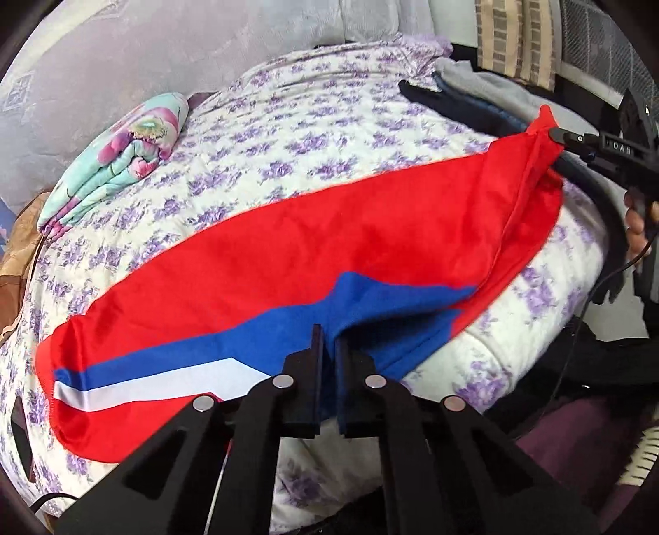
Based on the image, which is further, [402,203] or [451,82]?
[451,82]

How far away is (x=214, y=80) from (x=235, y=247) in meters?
0.801

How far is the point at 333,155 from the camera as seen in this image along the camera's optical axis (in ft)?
1.050

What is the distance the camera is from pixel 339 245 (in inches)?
7.60

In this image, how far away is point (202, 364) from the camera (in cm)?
14.8

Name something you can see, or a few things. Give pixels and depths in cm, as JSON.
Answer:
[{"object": "red pants", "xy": [330, 231], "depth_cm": 20.3}, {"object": "rolled floral blanket", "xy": [124, 152], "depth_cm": 34.8}, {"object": "purple-flowered bedspread", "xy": [288, 136], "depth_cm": 39.0}]

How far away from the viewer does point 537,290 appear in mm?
156

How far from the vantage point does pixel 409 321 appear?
0.151 metres

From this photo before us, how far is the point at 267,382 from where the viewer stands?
0.075 meters

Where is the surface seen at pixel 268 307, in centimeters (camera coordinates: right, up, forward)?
(-4.1, -2.5, 17.0)

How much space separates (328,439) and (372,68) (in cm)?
91.0

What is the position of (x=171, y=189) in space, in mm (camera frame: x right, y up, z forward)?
(-237, 123, 317)

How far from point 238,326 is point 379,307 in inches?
3.72

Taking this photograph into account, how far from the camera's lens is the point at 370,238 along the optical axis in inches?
7.50

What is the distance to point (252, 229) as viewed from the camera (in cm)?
21.6

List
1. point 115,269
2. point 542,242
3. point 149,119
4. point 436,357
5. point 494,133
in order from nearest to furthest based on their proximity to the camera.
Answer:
point 436,357, point 542,242, point 115,269, point 494,133, point 149,119

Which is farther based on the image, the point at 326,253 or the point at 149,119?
the point at 149,119

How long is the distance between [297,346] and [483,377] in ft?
0.409
